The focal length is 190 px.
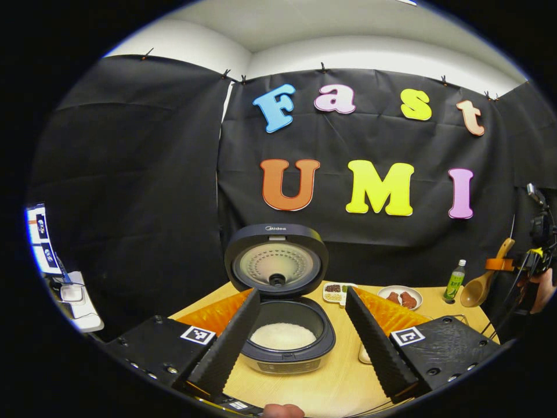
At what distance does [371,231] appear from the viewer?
778mm

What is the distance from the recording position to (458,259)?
559 mm

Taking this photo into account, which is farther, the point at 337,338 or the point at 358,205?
the point at 358,205

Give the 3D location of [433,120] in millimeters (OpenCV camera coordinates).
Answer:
(743, -523, 580)

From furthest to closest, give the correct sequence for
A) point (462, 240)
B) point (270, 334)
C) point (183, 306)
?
1. point (183, 306)
2. point (462, 240)
3. point (270, 334)

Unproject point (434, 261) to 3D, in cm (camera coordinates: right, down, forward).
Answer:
(76.5, 30.7, 64.8)

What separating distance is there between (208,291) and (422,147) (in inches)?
59.46

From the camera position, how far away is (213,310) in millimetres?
100

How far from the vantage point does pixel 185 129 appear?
0.816 m

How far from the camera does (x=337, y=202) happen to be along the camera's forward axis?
0.838 meters

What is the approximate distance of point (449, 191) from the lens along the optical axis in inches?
23.21

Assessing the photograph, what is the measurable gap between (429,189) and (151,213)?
1.326m

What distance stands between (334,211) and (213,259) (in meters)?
0.775

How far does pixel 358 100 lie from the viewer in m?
0.726

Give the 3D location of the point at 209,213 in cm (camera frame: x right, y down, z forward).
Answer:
(-40.1, 3.1, 102.4)

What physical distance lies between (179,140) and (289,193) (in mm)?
668

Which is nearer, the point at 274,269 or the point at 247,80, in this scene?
the point at 274,269

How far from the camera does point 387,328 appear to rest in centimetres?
6.7

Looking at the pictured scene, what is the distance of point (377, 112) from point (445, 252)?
2.889 feet

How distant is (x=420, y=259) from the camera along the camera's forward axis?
68.6cm

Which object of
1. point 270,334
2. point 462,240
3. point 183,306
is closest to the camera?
point 270,334

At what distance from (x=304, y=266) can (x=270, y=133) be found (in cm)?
83.3

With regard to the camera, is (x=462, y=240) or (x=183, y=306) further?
(x=183, y=306)
